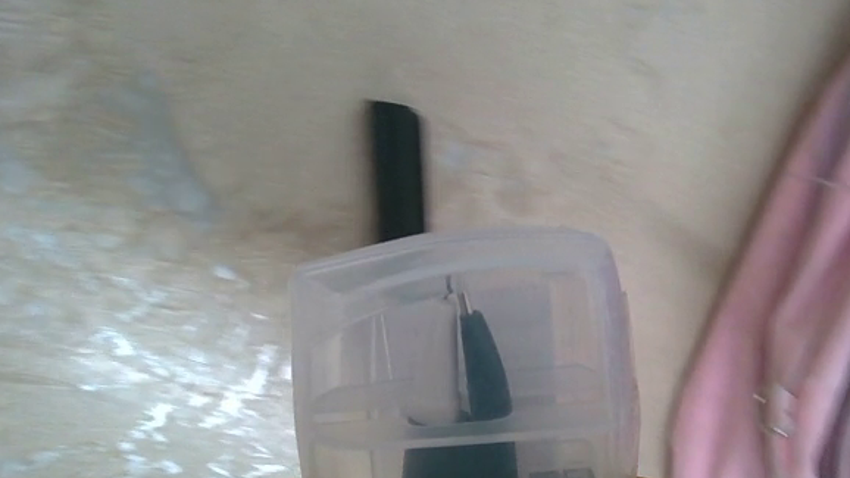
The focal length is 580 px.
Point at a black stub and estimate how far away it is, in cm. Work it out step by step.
Location: (394, 171)
Endpoints: (371, 171), (424, 167)
Size in pixels = √((424 − 371)² + (171 − 167)²) = 53 px
Physical size ≈ 1.3 cm
Distance = focal length × physical size / size in pixels = 580 × 1.3 / 53 = 14.2 cm
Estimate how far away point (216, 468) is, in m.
0.15
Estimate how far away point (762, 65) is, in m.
0.17
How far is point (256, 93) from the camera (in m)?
0.13
